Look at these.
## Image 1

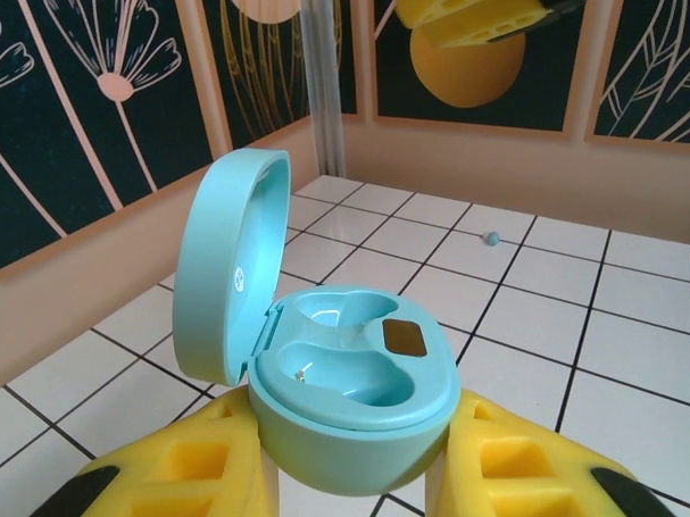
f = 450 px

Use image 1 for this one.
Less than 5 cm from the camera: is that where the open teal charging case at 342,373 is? No.
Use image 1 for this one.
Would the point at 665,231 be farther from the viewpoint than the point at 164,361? Yes.
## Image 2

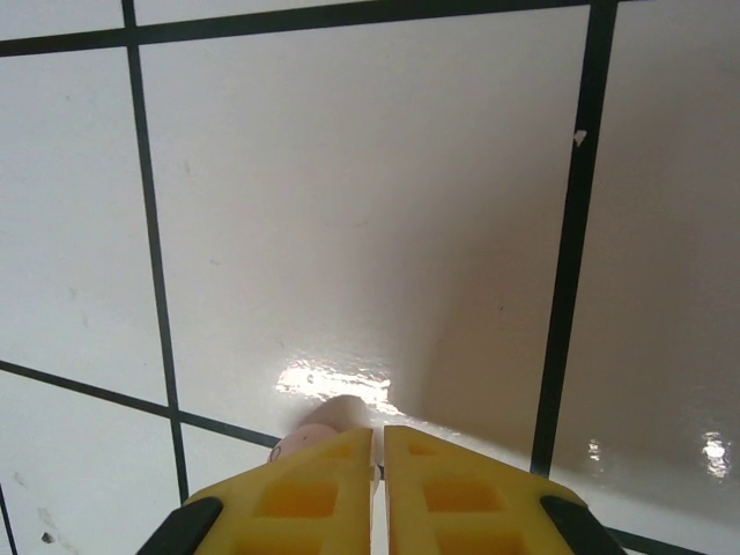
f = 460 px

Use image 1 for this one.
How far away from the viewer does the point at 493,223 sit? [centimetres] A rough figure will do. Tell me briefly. Looks like 67 cm.
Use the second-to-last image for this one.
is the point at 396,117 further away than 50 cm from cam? Yes.
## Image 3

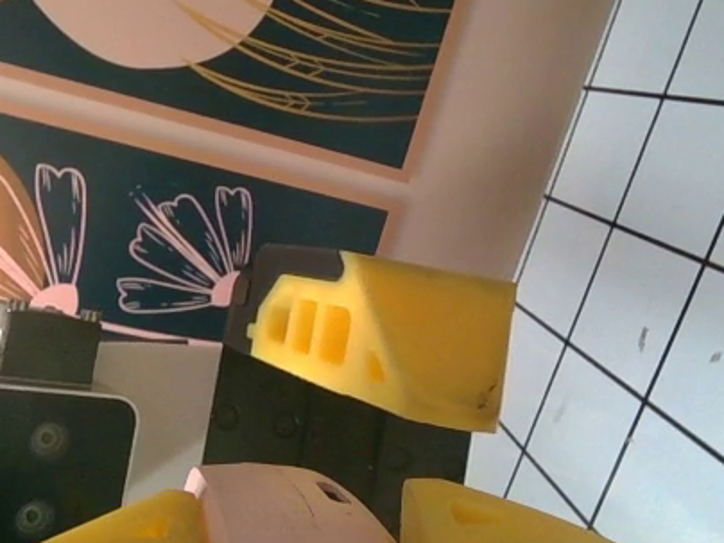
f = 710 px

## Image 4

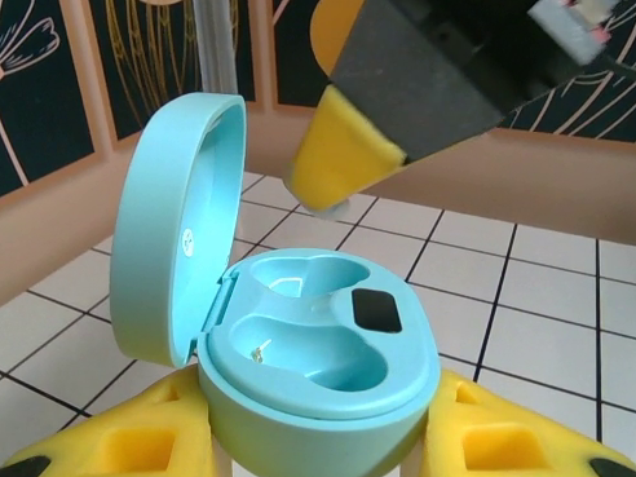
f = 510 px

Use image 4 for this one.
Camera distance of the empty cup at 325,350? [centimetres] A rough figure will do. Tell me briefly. Depth: 9 cm.
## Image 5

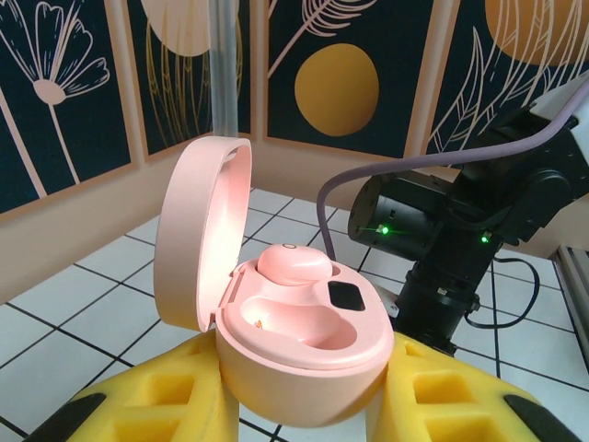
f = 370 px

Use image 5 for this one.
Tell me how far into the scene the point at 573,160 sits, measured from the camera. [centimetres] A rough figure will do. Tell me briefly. Roughly 25 cm from the viewpoint.
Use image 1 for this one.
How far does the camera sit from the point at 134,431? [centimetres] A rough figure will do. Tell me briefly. About 41 cm.
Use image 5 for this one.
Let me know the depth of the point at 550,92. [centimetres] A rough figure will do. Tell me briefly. 28 cm from the camera.
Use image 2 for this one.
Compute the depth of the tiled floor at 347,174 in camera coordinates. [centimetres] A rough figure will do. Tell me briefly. 9 cm, roughly.
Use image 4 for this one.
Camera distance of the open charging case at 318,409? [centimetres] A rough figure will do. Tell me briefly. Close to 7 cm.
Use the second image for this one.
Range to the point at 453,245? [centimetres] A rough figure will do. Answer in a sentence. The point at 453,245 sits about 9 cm away.
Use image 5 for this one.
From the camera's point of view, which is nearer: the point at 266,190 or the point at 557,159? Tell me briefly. Should be the point at 557,159.
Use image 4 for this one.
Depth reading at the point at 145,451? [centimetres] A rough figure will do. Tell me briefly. Approximately 7 cm.
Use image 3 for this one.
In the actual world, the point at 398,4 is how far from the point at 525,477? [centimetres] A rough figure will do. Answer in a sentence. I'd say 44 cm.
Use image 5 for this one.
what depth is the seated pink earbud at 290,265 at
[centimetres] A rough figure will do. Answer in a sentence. Its depth is about 10 cm.
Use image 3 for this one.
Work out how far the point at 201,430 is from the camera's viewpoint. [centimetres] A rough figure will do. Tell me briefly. Roughly 19 cm.
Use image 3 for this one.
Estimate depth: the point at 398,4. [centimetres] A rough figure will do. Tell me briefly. Roughly 66 cm.
